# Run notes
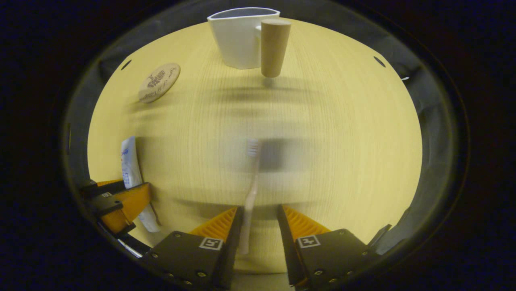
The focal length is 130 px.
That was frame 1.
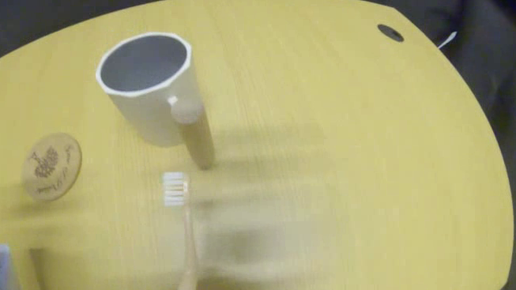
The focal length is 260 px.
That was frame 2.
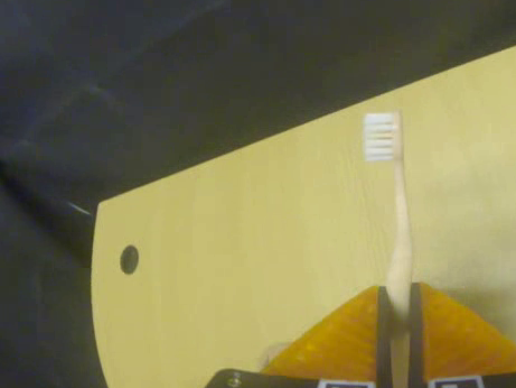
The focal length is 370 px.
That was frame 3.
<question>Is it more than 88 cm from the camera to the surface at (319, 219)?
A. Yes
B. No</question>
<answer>B</answer>
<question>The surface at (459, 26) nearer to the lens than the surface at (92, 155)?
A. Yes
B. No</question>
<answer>A</answer>
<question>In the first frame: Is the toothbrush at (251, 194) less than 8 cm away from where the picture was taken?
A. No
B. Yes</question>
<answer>A</answer>
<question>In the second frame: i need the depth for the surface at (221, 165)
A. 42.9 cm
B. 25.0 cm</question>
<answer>B</answer>
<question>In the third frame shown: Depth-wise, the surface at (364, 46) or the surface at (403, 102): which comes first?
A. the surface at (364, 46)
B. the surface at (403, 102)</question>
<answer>B</answer>
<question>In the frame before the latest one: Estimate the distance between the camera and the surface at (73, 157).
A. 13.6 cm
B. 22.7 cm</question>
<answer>B</answer>
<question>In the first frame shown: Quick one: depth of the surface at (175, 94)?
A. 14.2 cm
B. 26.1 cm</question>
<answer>A</answer>
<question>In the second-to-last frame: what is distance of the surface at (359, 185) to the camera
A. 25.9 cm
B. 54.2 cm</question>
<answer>A</answer>
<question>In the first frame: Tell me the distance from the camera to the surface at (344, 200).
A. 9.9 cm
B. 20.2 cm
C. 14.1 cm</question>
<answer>C</answer>
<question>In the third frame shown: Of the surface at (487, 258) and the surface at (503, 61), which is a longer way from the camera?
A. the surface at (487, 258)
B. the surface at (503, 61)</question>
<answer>B</answer>
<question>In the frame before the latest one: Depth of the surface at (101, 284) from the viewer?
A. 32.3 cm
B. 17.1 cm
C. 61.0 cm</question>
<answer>B</answer>
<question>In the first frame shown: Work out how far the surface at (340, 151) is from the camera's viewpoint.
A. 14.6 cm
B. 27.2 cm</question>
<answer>A</answer>
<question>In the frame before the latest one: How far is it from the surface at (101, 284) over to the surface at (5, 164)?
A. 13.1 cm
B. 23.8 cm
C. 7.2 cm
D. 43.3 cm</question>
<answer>B</answer>
